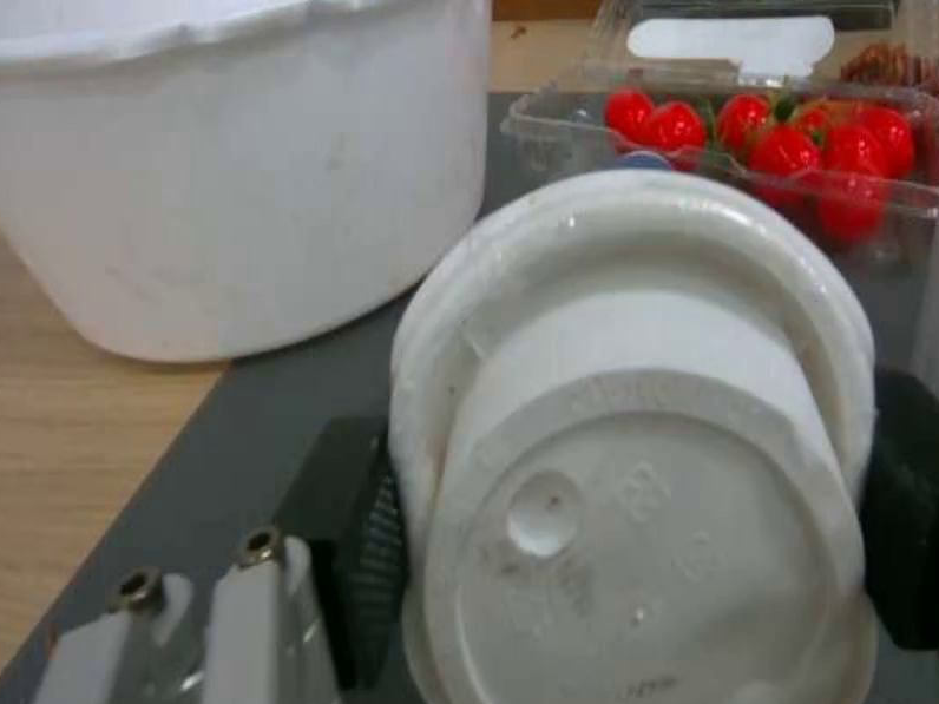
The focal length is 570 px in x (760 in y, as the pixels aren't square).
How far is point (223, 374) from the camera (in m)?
0.215
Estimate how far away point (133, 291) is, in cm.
19.9
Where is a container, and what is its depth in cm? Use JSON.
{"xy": [630, 491], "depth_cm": 8.7}
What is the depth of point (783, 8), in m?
0.374
